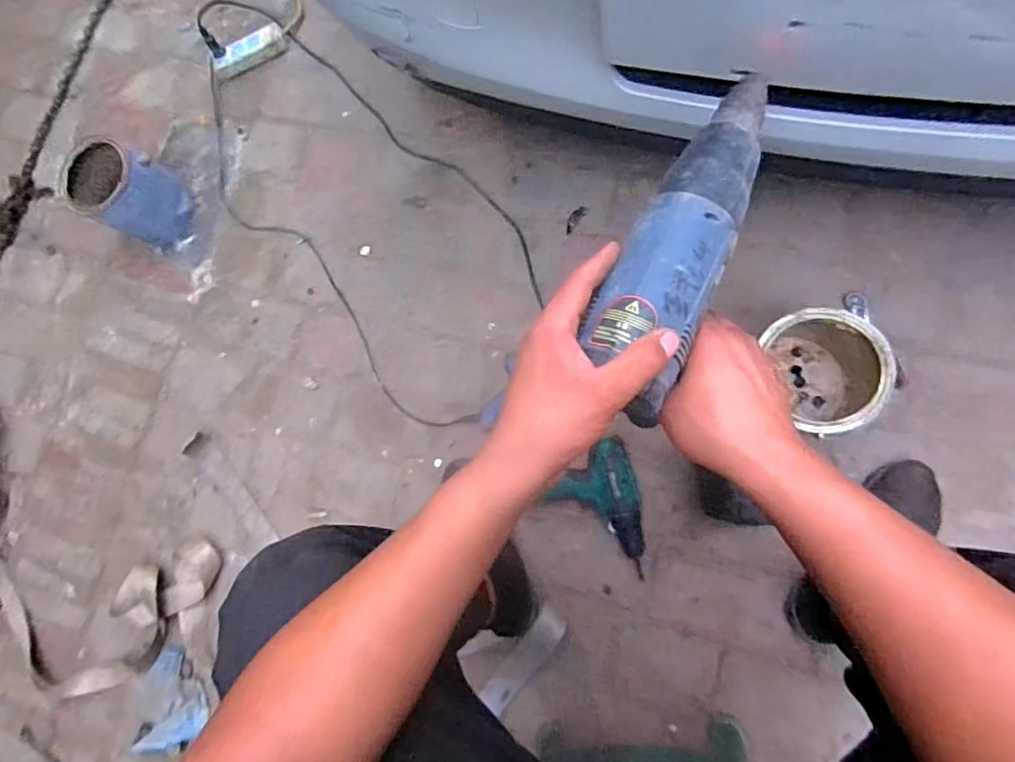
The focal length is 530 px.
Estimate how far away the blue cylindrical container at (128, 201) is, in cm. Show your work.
Endpoints: (68, 163), (194, 224)
Physical span: about 27.6 cm
Span in the image = sqrt((194 - 68)^2 + (224 - 163)^2) = 140 px
Depth = focal length * physical span / span in the image = 530 * 27.6 / 140 = 104.5 cm
